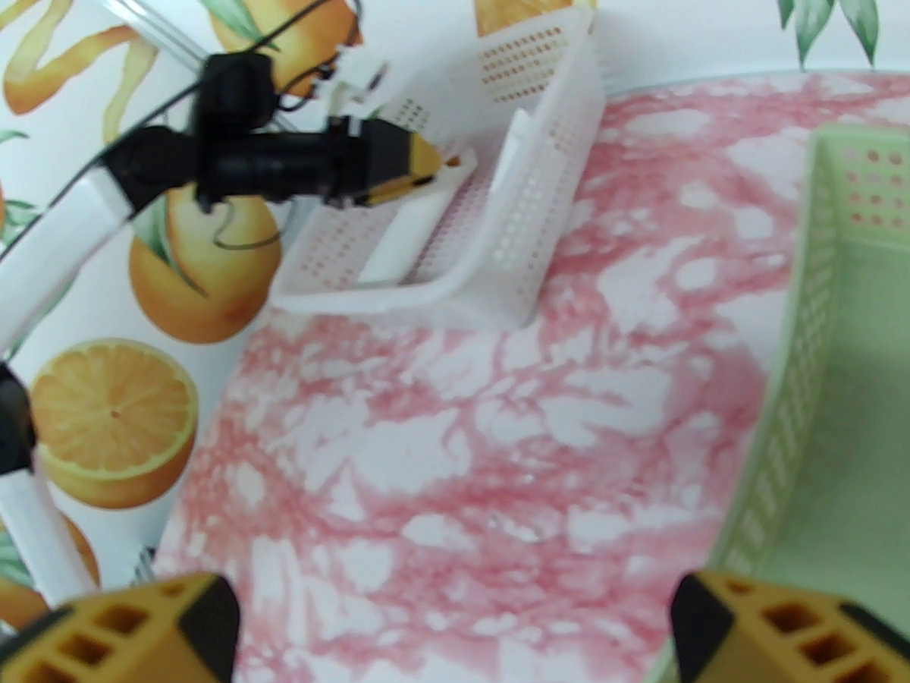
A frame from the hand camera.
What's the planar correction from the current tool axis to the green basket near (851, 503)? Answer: The gripper should go 0.188 metres right and 0.054 metres down.
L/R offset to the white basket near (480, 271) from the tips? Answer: Something like 0.012 metres right.
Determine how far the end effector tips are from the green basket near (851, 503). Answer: approx 0.208 metres
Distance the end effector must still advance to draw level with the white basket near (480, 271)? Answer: 0.227 metres or so.
